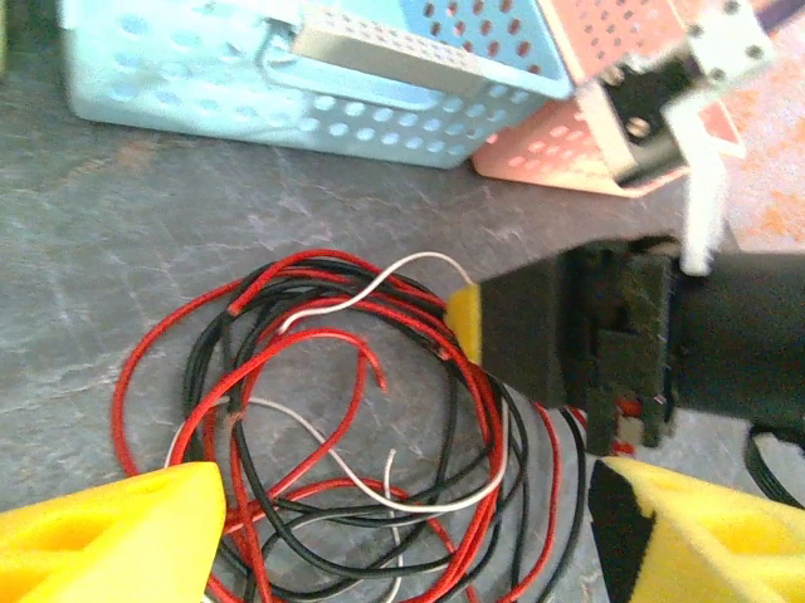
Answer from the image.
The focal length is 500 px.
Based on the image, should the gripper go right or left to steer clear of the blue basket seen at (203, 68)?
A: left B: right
B

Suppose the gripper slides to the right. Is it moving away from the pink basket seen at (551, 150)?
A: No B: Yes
A

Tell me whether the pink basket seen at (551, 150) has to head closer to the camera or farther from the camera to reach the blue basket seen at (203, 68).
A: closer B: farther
A

